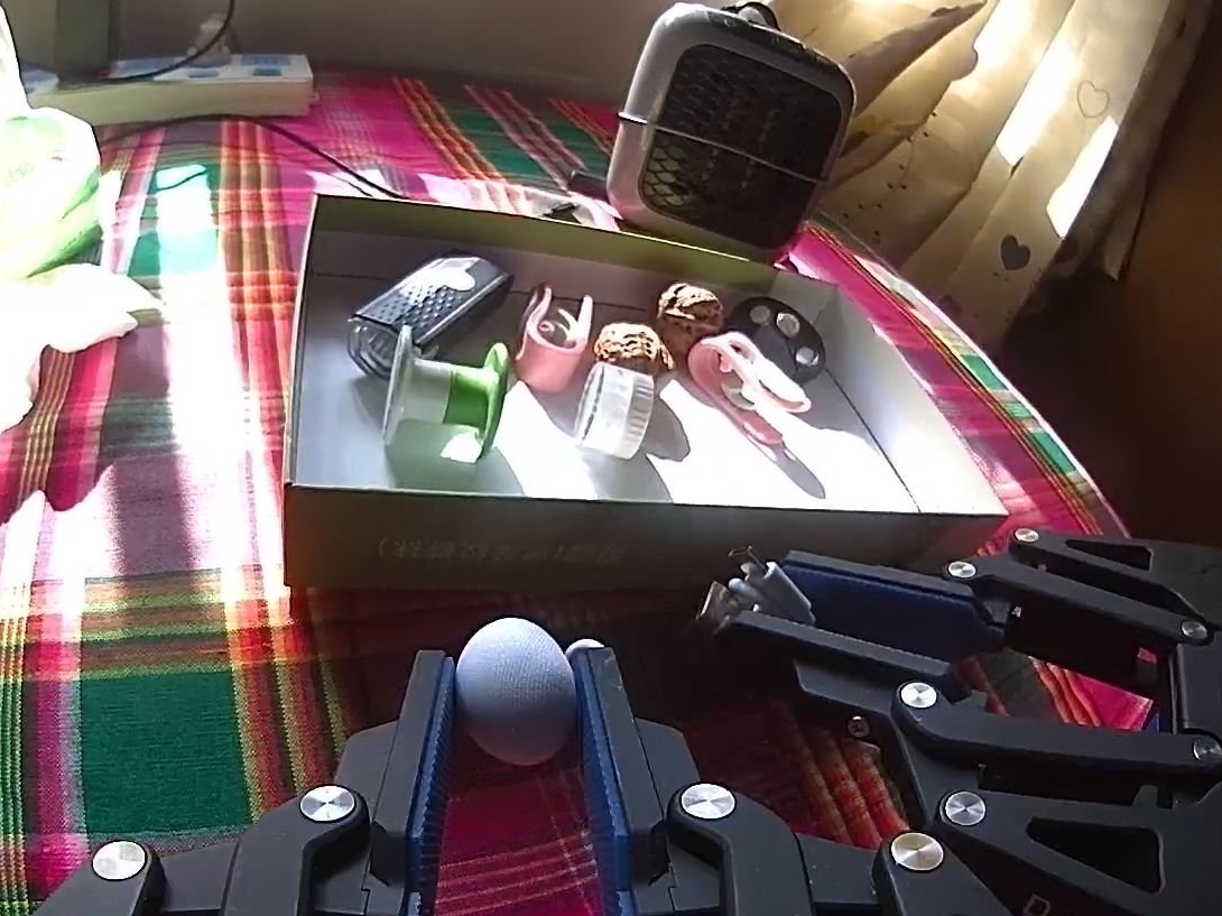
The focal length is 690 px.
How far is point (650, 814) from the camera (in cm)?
7.6
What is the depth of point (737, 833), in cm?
7.1
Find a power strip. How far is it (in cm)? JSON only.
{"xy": [241, 82], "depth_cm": 34.1}
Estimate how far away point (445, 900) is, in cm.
12.1
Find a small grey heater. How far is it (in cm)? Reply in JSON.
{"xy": [733, 118], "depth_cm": 29.9}
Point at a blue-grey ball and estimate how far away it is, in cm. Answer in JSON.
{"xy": [515, 684], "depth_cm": 10.8}
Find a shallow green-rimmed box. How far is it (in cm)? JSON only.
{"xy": [882, 482], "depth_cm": 25.2}
